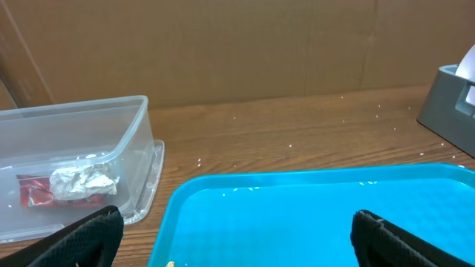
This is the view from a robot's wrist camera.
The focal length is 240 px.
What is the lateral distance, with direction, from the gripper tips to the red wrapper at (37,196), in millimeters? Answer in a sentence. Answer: The side offset from the fingertips to the red wrapper at (37,196) works out to 241 millimeters to the left.
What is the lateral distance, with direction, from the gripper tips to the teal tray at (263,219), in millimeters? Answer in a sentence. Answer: The side offset from the fingertips to the teal tray at (263,219) works out to 30 millimeters to the right.
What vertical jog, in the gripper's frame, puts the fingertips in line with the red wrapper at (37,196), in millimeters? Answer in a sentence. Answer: The TCP, moving up or down in gripper coordinates to center on the red wrapper at (37,196), needs to go 120 millimeters down.
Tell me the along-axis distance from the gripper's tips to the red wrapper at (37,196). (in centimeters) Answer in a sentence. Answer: Along where the gripper points, the separation between its tips and the red wrapper at (37,196) is 15.2 centimeters.
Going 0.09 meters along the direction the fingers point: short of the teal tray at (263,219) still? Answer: yes
